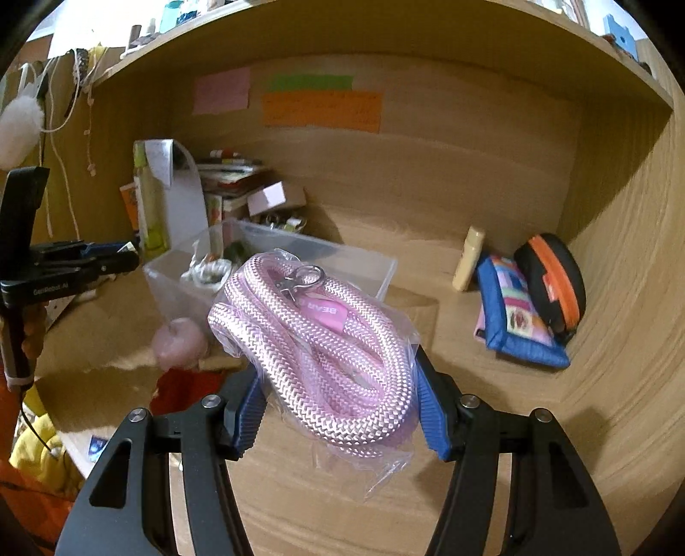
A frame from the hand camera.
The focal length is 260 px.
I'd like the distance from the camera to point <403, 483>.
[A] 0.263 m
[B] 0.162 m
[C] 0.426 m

B

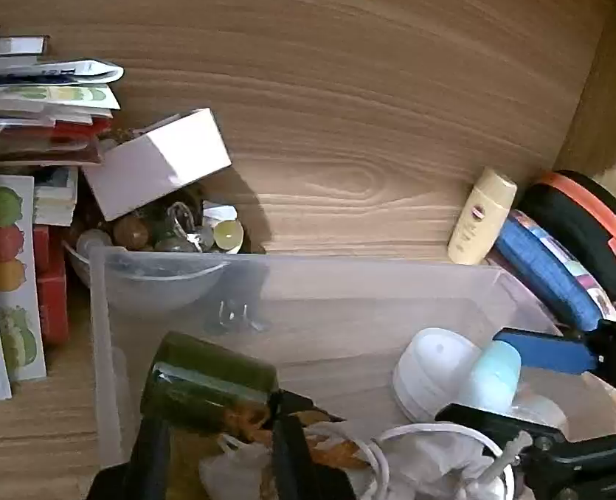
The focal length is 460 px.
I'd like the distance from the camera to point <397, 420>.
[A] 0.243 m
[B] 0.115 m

A

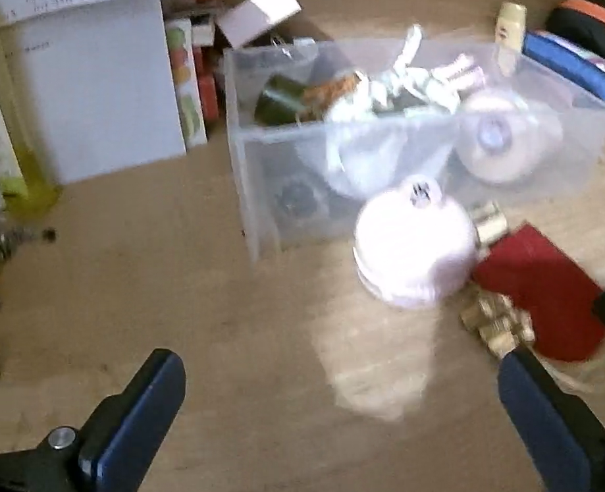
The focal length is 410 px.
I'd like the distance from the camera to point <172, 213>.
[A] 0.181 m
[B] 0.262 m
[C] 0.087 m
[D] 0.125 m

B

